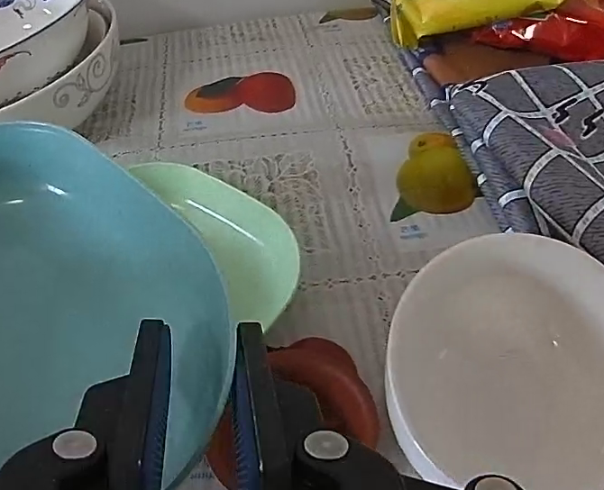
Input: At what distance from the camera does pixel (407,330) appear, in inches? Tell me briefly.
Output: Pixel (407,330) lies at roughly 8.6 inches from the camera.
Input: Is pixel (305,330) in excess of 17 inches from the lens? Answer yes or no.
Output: no
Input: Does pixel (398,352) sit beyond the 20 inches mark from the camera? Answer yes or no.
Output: no
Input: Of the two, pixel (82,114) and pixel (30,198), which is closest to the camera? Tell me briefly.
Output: In the comparison between pixel (82,114) and pixel (30,198), the closer to the camera is pixel (30,198).
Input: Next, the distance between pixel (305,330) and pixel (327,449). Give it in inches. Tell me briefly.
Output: The straight-line distance between pixel (305,330) and pixel (327,449) is 8.0 inches.
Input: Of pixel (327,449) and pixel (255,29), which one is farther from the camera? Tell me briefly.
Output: Between pixel (255,29) and pixel (327,449), the more distant from the lens is pixel (255,29).
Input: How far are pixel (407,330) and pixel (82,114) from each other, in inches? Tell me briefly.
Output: In the real scene, pixel (407,330) and pixel (82,114) are separated by 10.4 inches, point to point.
